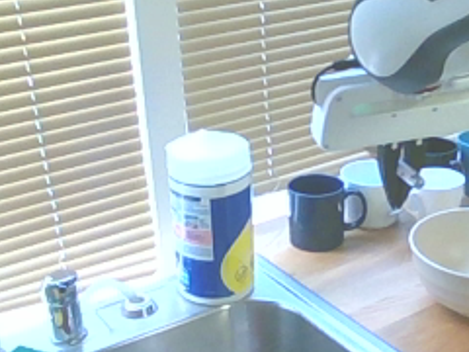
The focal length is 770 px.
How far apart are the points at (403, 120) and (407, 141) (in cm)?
3.5
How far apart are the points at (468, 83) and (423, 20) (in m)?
0.229
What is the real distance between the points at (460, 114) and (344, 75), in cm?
13.7
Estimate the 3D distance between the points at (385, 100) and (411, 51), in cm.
19.9
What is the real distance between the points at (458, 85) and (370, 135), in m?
0.100
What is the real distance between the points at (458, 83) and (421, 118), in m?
0.053
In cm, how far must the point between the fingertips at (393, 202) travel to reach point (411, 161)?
6.5
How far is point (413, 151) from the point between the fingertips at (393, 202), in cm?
7.7
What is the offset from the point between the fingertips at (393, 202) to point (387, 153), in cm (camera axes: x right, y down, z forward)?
-1.8, -5.3, -5.9
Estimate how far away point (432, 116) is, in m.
0.801
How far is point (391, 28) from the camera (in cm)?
58.7
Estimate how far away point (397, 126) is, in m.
0.799
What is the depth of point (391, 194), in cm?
86.3
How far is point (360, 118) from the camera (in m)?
0.783
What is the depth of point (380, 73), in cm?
61.4
